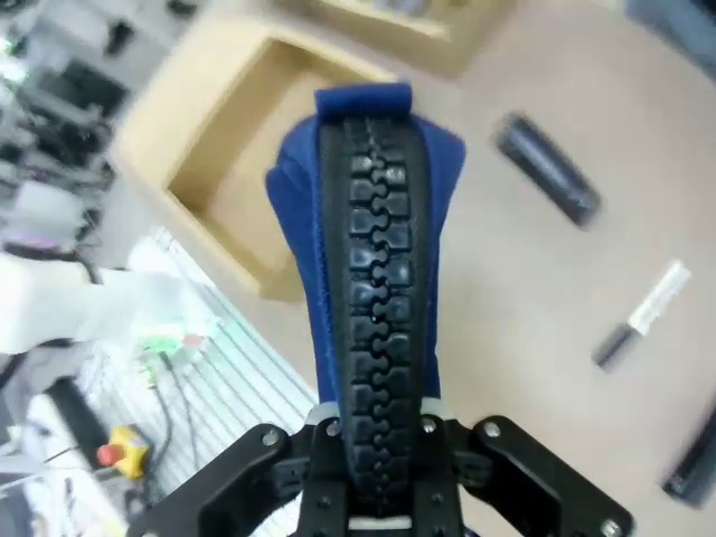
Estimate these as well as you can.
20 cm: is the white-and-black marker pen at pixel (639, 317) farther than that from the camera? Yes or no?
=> Yes.
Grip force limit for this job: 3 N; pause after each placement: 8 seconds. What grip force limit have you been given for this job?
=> 3 N
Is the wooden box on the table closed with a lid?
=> No, it's open.
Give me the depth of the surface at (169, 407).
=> That's 64.6 cm.
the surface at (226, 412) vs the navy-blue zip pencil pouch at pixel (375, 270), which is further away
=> The surface at (226, 412), I'd say.
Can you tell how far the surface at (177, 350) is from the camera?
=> Roughly 63.1 cm.
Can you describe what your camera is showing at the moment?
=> I'm looking down at a light tan table, with a blue fabric item that has a chunky black zip held at my gripper. An open, light wooden box sits behind it, and a dark cylinder and a white-and-black marker-like object lie to the right. The left side is a blurry, cluttered area with cables and a red button on a yellow housing.
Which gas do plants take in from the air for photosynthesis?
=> Carbon dioxide
